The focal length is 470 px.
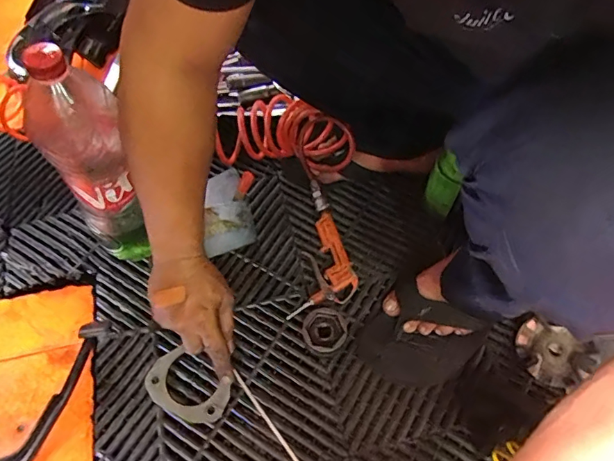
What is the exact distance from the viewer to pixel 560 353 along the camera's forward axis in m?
0.573

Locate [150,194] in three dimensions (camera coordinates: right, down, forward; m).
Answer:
(-0.147, -0.034, 0.439)

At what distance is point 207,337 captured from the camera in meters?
0.492

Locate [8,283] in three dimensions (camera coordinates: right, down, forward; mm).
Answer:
(-410, 73, 645)

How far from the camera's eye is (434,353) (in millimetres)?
580

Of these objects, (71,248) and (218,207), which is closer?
(218,207)

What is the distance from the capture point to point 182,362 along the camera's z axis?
1.915 ft

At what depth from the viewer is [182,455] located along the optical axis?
0.530 meters

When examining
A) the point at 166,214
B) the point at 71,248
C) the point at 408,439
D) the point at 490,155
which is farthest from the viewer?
the point at 71,248

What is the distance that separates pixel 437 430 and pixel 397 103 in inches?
15.34

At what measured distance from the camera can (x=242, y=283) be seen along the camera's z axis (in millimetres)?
635

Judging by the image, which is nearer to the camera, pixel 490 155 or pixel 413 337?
pixel 490 155

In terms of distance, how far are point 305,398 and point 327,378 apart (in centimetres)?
3.6

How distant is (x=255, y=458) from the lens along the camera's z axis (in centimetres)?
53.1

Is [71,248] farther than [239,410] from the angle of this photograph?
Yes

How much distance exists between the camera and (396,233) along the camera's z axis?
682 millimetres

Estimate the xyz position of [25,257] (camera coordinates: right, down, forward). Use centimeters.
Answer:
(-39.2, 3.8, 65.2)

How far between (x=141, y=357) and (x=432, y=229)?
1.409 ft

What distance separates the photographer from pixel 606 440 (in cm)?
31.6

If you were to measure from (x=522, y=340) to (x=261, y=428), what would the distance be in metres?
0.337

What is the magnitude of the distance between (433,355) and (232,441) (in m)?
0.258

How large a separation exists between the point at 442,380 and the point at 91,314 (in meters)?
0.456

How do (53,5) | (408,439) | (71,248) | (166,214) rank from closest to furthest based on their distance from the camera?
(166,214) → (408,439) → (71,248) → (53,5)
